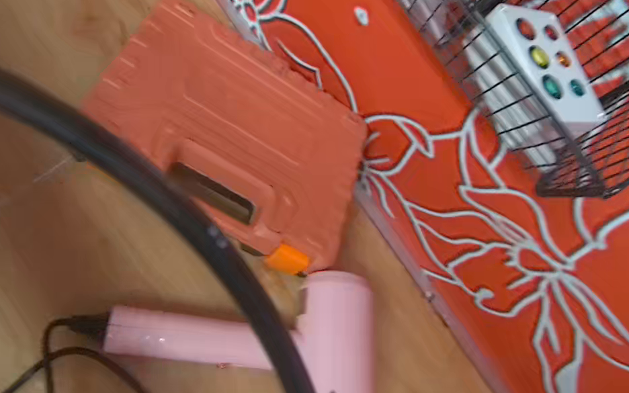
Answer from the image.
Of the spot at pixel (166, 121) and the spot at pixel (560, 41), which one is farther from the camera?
The spot at pixel (166, 121)
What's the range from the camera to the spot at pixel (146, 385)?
49.3 cm
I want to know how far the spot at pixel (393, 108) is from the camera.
51.5 cm
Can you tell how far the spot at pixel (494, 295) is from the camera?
53.5 cm
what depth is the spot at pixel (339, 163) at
53.6 cm
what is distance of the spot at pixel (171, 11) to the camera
52.4 cm
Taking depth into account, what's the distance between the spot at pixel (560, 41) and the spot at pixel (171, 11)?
41.6 cm
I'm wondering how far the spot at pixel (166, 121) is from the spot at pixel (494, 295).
41.6 cm
